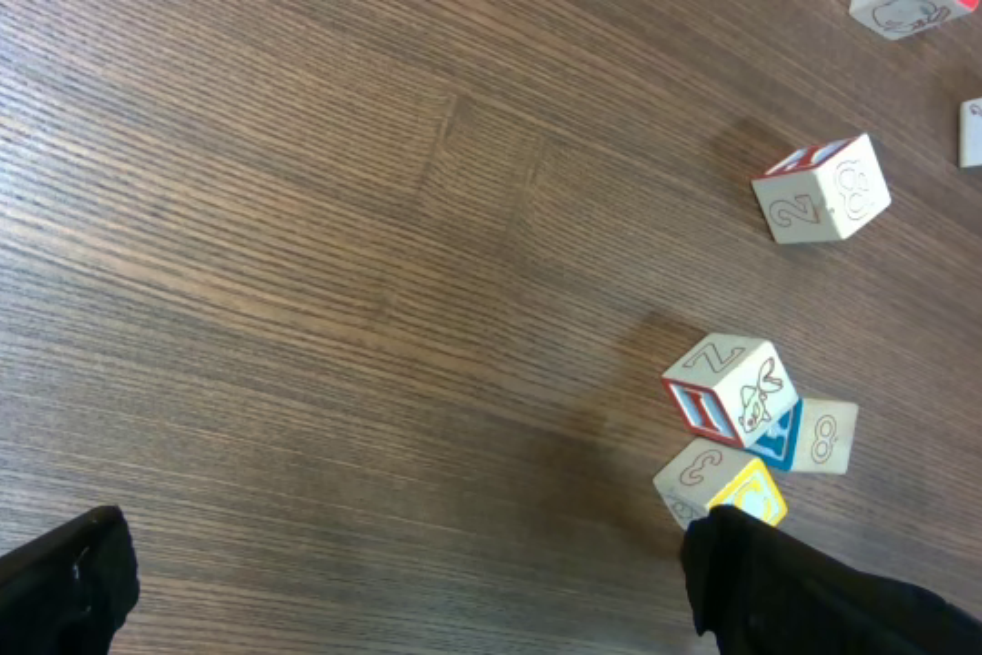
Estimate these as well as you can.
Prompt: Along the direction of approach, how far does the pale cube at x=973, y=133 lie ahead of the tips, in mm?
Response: 212 mm

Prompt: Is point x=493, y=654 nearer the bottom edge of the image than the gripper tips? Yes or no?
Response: Yes

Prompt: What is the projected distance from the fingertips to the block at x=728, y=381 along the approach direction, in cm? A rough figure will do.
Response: 11 cm

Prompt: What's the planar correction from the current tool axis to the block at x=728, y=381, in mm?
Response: 111 mm right and 37 mm down

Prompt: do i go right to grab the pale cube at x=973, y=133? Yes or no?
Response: Yes

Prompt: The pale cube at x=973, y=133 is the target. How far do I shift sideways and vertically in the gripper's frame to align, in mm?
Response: 255 mm right and 34 mm up

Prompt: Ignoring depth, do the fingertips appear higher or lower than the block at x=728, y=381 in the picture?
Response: Lower

